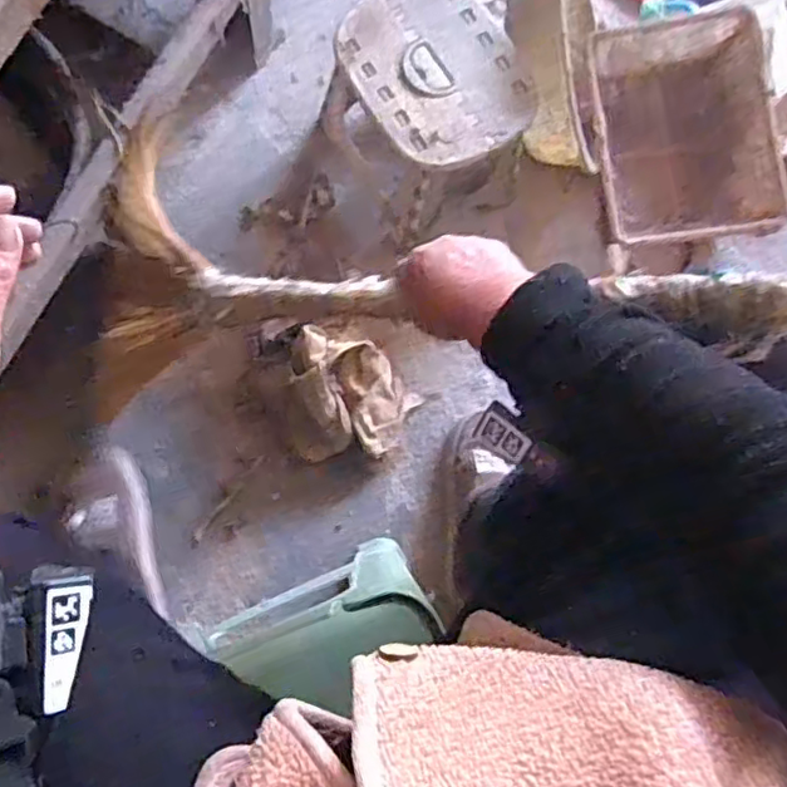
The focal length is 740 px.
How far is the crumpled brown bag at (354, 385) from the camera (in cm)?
92.8
